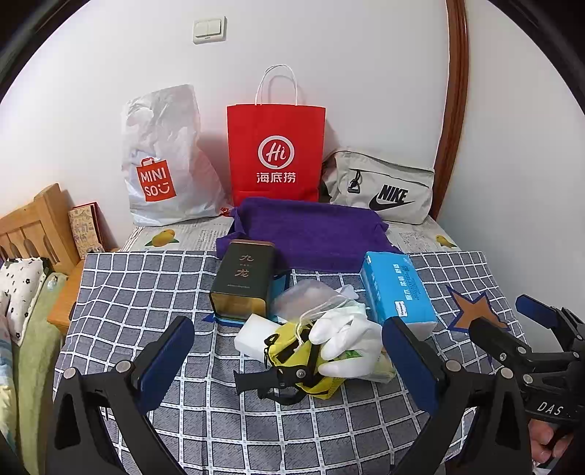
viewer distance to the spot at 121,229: 0.678 m
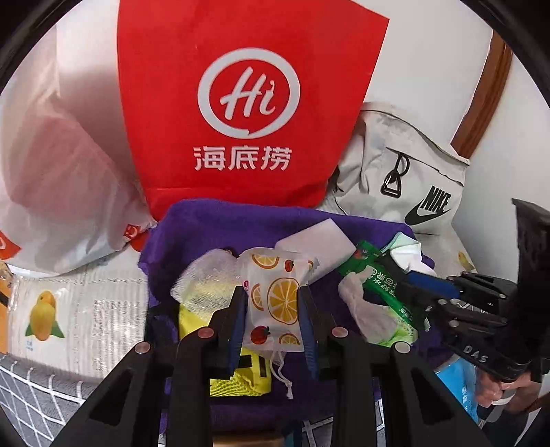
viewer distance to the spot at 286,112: 0.163 m
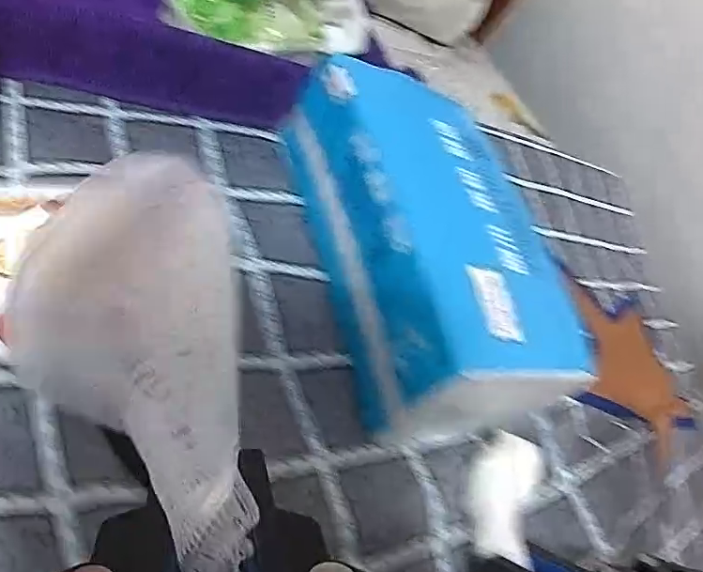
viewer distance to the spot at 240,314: 0.201 m
